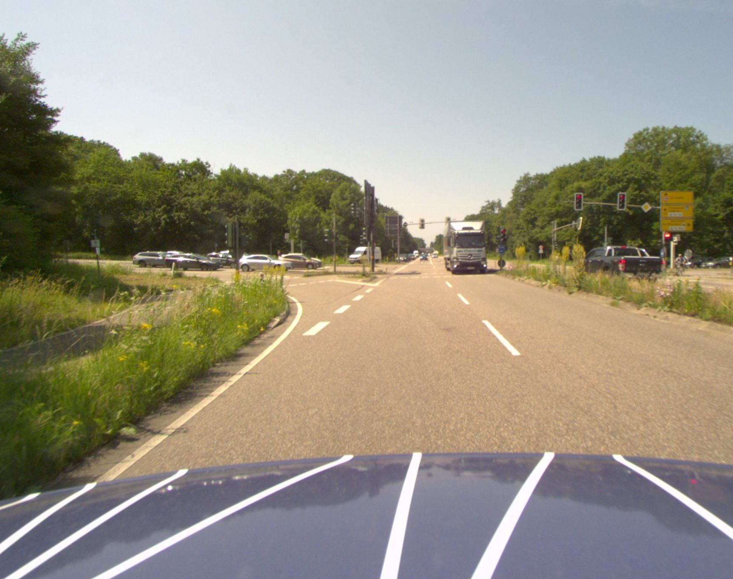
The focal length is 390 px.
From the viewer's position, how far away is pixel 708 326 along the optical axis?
20.8 ft

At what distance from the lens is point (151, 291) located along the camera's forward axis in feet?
64.4

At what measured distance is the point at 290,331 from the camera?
927 cm

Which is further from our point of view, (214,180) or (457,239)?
(214,180)

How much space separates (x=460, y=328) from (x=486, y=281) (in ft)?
39.0

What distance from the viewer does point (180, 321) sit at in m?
6.86

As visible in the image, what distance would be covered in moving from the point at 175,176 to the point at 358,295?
59.2 metres

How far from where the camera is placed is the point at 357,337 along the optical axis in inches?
323

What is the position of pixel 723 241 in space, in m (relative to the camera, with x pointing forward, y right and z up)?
(51.20, 53.48, 7.02)

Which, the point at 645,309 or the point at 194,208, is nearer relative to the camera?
the point at 645,309

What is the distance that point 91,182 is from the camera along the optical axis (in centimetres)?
5937

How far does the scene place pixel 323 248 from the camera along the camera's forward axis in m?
63.8

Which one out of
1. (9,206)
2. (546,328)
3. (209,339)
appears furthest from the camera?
(9,206)

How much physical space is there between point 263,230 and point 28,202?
47.0 metres

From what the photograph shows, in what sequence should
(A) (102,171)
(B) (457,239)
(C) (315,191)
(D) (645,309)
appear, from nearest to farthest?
(D) (645,309) < (B) (457,239) < (A) (102,171) < (C) (315,191)

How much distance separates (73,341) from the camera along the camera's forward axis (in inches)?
389

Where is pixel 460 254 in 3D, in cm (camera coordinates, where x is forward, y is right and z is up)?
(2662, 676, 243)

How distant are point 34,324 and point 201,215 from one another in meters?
52.7

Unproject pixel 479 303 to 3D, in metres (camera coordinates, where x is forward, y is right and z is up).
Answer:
(12.05, 3.66, -0.44)

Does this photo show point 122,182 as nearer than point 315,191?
Yes

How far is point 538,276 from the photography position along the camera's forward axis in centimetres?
1694

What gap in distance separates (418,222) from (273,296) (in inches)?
1738

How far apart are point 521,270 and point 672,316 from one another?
41.6 ft
